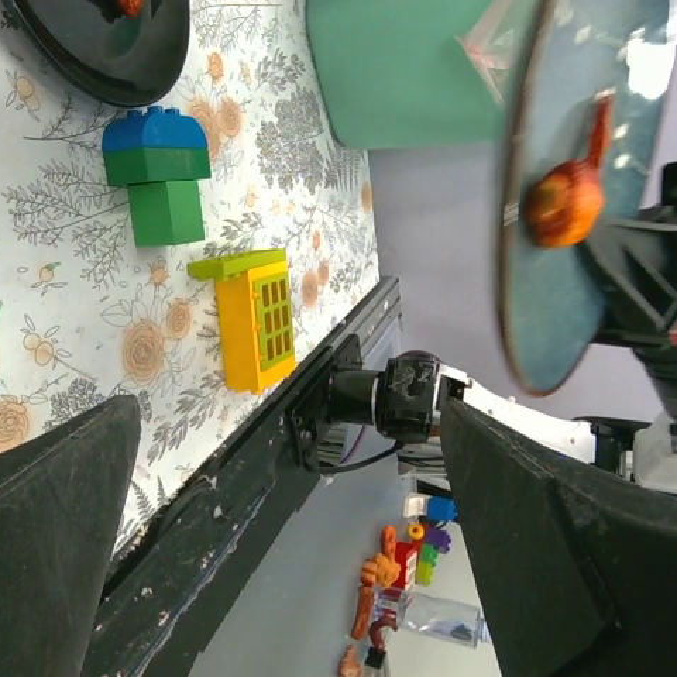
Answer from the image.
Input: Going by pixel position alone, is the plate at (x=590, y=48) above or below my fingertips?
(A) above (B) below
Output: (A)
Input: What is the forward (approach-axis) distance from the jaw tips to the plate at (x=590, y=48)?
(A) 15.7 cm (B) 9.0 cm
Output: (A)
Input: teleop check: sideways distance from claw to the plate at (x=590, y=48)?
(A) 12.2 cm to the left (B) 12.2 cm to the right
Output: (B)
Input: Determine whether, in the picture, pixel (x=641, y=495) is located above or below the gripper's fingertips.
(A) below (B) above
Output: (A)
